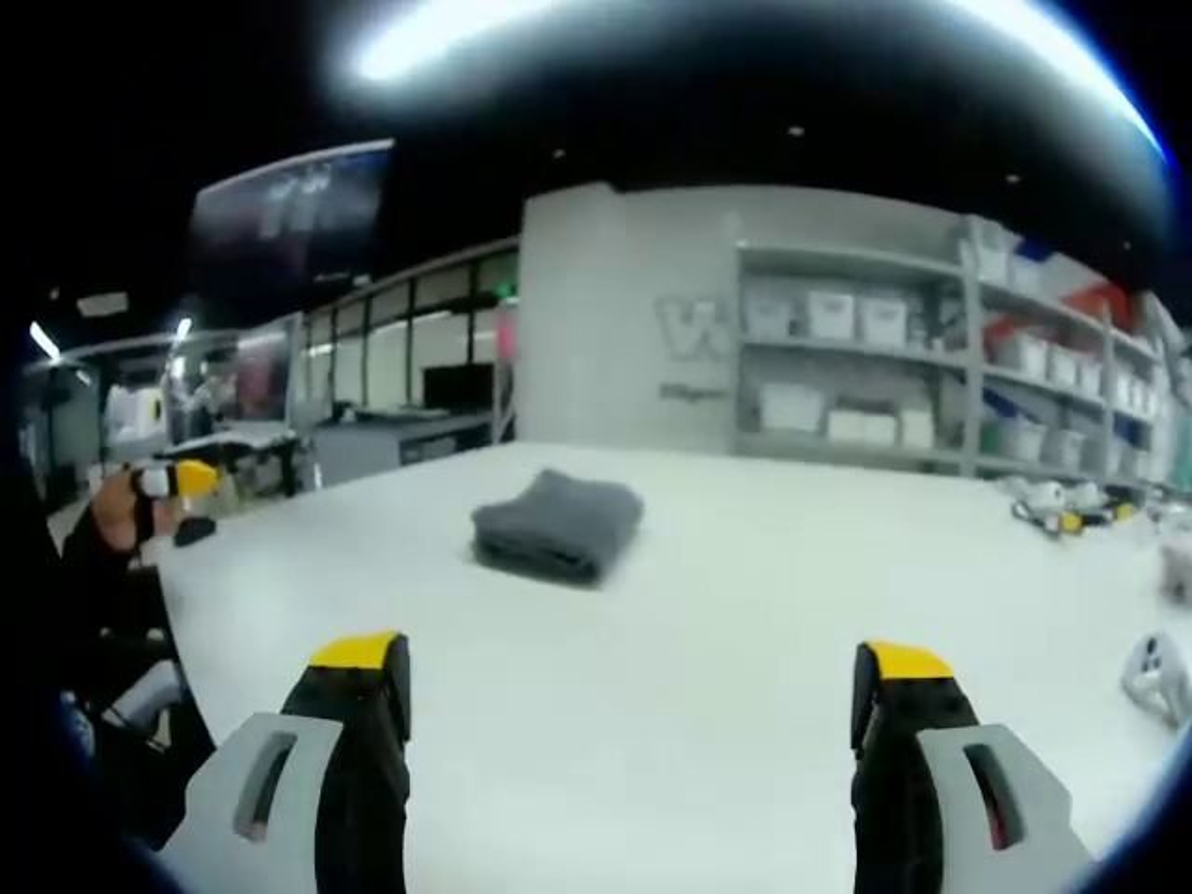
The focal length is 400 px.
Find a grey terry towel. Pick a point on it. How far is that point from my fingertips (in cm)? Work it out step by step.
Where the fingertips would meet: pixel (654, 625), depth ≈ 12.8 cm
Grey terry towel: pixel (568, 526), depth ≈ 41.2 cm
Forward = object depth - fingertip depth = 41.2 - 12.8 = 28.4 cm
Right of the fingertips ≈ -6.7 cm
Down from the fingertips ≈ 1.0 cm
Straight-line distance = sqrt(forward^2 + right^2 + down^2) = sqrt(28.4^2 + (-6.7)^2 + 1.0^2) = 29.2 cm
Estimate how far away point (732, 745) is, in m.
0.181
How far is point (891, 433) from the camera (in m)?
2.060
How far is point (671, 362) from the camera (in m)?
2.762
